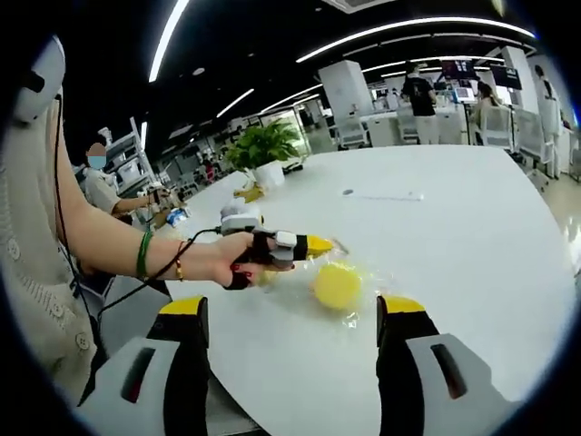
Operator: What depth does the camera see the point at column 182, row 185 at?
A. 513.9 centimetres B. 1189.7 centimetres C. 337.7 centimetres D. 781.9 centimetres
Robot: A.
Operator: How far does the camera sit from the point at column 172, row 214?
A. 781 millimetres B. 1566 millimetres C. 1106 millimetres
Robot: C.
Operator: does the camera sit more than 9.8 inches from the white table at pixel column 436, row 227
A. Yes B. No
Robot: A.
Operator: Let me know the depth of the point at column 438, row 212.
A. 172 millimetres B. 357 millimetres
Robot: B.
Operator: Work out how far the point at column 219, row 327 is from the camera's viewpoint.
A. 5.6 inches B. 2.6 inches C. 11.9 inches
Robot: C.
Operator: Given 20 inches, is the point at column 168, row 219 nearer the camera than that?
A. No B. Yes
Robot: A.
